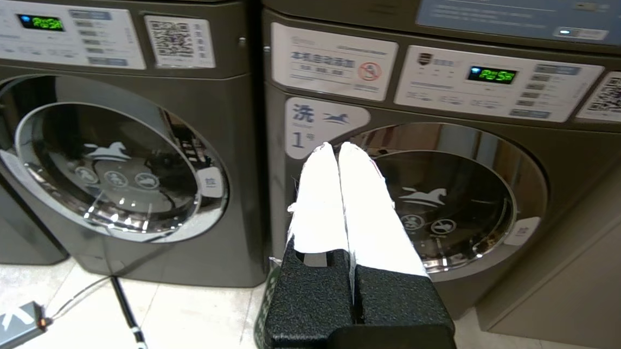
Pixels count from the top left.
Of point (385,132) and point (269,20), the one in front from the camera's view is point (269,20).
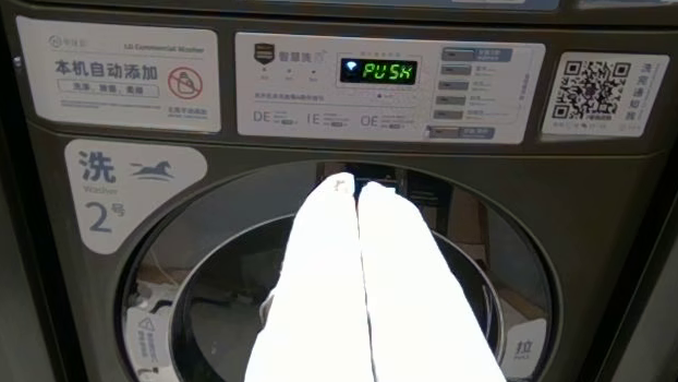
Of point (545,237) and point (31,379), the one in front from the camera's view is point (545,237).
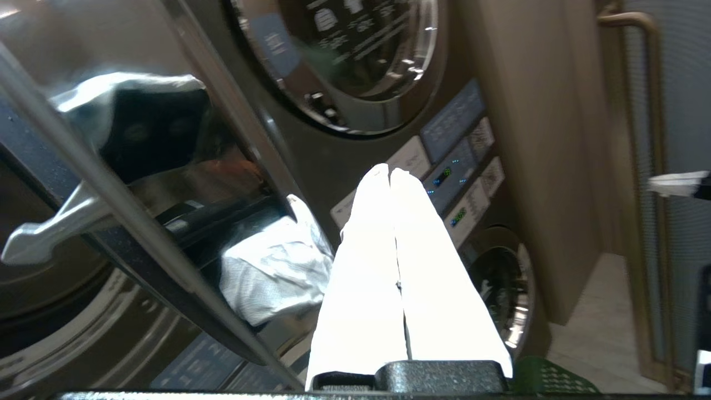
Of point (473,218) and point (328,192), the one in front from the camera's view is point (328,192).
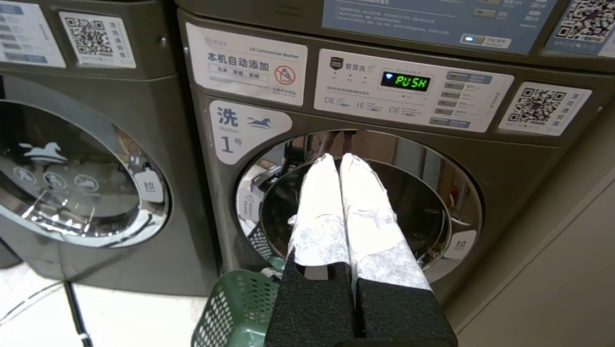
Of point (386,84) and point (502,258), the one in front from the camera's view is point (386,84).
